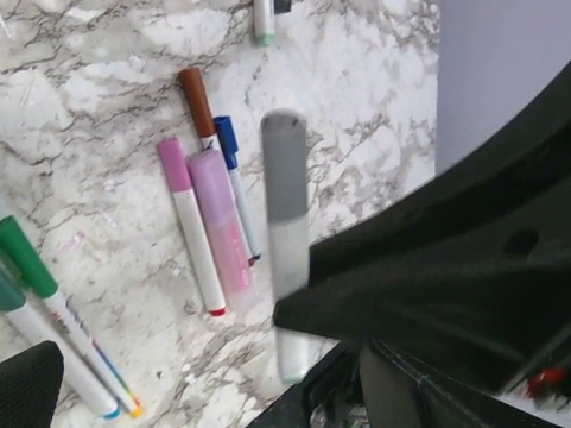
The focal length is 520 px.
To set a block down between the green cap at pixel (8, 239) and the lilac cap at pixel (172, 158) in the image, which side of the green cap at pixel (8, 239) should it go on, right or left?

right

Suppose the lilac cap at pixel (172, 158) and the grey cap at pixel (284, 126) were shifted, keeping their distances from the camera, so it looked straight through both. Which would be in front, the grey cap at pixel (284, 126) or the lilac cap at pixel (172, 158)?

the grey cap

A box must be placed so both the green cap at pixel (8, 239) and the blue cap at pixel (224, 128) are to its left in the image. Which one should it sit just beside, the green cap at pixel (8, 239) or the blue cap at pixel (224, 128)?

the blue cap

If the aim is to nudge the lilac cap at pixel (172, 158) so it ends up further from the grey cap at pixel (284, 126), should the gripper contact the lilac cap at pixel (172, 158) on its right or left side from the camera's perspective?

right

